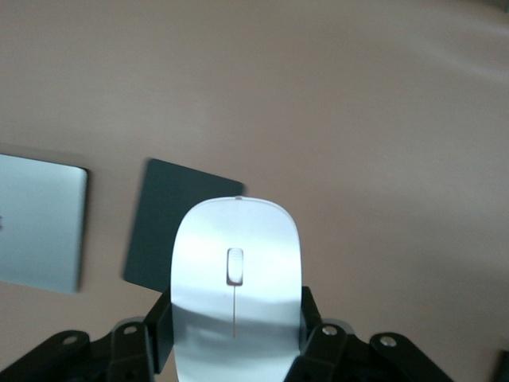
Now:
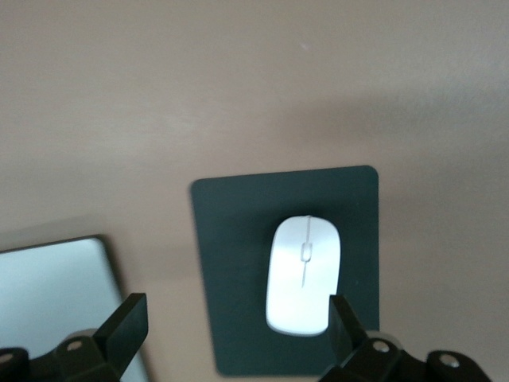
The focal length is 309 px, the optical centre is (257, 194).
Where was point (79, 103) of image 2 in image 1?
[105, 96]
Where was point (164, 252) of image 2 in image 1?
[119, 193]
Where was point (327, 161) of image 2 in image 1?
[222, 174]
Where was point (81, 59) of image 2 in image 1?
[116, 75]
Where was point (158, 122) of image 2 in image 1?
[143, 121]
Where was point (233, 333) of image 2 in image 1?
[140, 255]
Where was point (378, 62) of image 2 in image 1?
[263, 133]
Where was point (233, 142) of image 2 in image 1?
[178, 146]
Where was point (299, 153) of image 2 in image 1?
[210, 164]
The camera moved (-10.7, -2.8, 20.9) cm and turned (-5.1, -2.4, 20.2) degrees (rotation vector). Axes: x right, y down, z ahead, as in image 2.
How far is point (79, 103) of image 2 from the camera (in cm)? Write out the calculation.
Match in image 1: (105, 96)
Lens distortion: small
Corrected for the turn = (105, 96) rotated by (5.1, 2.4, -20.2) degrees = (88, 125)
Shift in y = 125 − 103 = 22 px
Pixels from centre = 125 − 194 = -69 px
Depth = (focal length × move down − pixels from centre × move ahead) / shift = (309 × (-2.8) − (-69) × 20.9) / 22 = (-865.2 − (-1442.1)) / 22 = 576.9 / 22 = 26.2 cm
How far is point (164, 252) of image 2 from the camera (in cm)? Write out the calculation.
Match in image 1: (119, 193)
Lens distortion: small
Corrected for the turn = (119, 193) rotated by (5.1, 2.4, -20.2) degrees = (138, 211)
Shift in y = 211 − 252 = -41 px
Pixels from centre = 211 − 194 = 17 px
Depth = (focal length × move down − pixels from centre × move ahead) / shift = (309 × (-2.8) − 17 × 20.9) / (-41) = (-865.2 − 355.3) / (-41) = -1220.5 / (-41) = 29.8 cm
